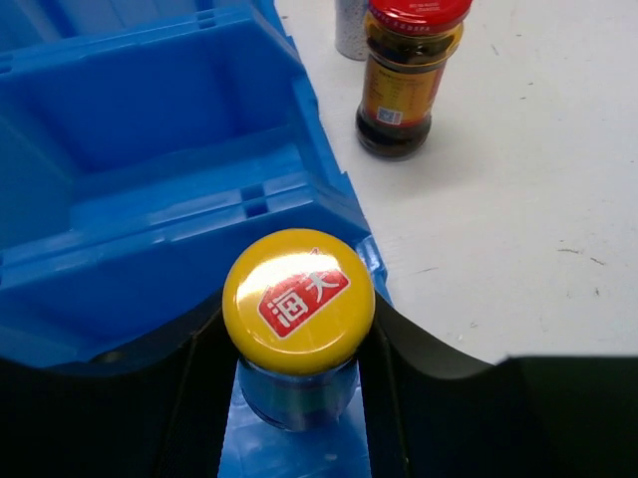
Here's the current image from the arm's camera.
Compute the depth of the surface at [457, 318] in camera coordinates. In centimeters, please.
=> Approximately 28.7 cm
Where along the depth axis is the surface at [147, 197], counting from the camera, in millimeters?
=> Approximately 334 mm
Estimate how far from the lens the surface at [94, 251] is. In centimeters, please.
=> Approximately 19.1 cm
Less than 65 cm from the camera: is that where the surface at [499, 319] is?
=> Yes
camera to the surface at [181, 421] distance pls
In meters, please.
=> Approximately 0.075 m
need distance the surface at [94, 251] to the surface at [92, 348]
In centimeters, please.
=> Approximately 12.1 cm
